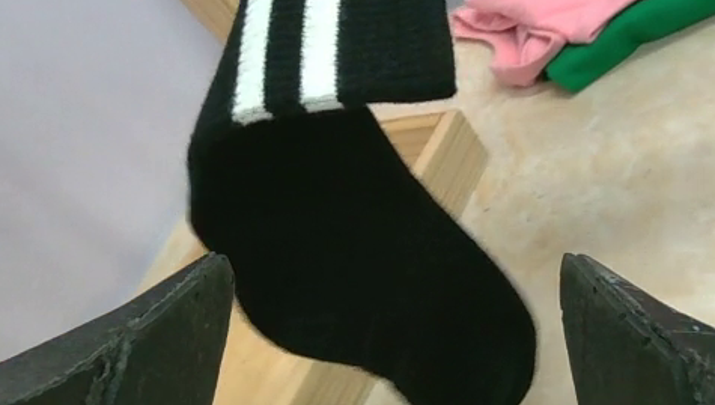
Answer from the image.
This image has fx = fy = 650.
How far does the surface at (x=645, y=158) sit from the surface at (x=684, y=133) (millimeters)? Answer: 30
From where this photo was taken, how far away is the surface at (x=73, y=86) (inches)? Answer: 29.9
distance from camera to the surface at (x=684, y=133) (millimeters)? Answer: 413
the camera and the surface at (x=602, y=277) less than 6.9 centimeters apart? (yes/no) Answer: No.
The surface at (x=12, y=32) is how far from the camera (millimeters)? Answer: 719
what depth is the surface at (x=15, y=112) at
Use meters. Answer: 0.708
